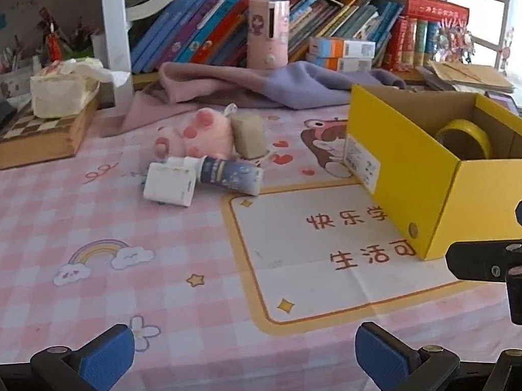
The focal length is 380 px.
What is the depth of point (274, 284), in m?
0.340
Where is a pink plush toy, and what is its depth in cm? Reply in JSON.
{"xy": [197, 137], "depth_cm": 46.0}
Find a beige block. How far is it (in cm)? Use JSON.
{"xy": [249, 135], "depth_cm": 47.1}
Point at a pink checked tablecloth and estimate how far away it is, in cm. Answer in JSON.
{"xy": [53, 252], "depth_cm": 36.8}
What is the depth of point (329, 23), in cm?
74.0
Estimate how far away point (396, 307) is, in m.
0.318
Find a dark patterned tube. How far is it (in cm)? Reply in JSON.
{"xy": [230, 175], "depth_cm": 43.1}
